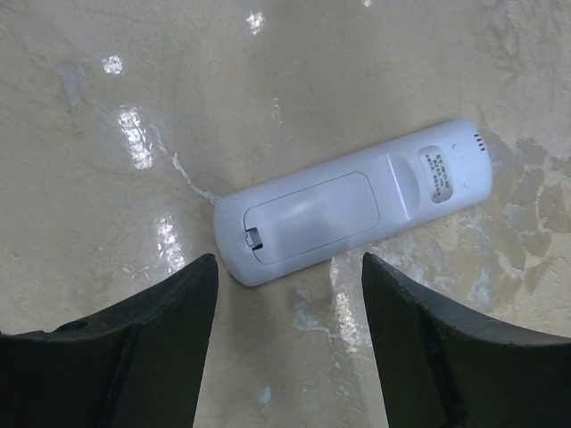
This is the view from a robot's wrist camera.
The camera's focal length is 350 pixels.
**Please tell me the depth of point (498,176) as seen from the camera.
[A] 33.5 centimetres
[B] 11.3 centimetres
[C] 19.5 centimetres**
C

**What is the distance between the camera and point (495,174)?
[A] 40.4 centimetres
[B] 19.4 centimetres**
B

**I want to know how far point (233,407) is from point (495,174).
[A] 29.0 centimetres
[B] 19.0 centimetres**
B

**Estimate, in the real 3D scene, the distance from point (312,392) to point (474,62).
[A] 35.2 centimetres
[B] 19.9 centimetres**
B

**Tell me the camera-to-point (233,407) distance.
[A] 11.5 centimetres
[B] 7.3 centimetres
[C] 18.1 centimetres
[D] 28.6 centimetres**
C

